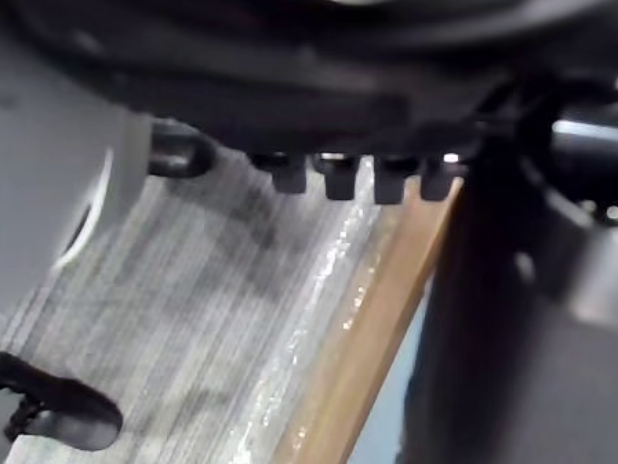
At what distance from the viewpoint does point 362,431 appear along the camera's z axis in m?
0.48

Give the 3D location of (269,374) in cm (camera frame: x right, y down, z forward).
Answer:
(-6.0, 22.6, 66.2)

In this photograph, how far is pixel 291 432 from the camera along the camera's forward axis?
0.67 metres

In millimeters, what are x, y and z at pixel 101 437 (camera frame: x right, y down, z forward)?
(-280, 279, 593)

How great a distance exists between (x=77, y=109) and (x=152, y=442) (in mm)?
665

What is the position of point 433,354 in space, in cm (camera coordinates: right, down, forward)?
(2.0, 2.0, 6.5)

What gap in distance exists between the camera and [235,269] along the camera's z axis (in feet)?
2.06

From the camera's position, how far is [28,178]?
4.00 inches

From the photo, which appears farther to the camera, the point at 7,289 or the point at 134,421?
the point at 134,421

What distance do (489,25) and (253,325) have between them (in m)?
0.63

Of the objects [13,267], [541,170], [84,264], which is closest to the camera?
[541,170]

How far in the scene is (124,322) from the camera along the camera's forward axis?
611mm

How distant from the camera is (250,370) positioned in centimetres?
65.5

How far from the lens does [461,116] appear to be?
2.13 inches

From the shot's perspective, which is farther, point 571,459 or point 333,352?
point 333,352

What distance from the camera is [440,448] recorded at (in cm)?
6.1

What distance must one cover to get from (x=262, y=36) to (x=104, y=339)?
2.124 ft

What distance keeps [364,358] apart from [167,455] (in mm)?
350

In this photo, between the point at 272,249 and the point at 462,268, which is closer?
the point at 462,268

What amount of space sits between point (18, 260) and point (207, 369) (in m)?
0.57

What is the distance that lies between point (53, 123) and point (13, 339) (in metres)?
0.62

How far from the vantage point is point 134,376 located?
623mm

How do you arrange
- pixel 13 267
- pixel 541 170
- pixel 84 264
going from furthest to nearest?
pixel 84 264 → pixel 13 267 → pixel 541 170
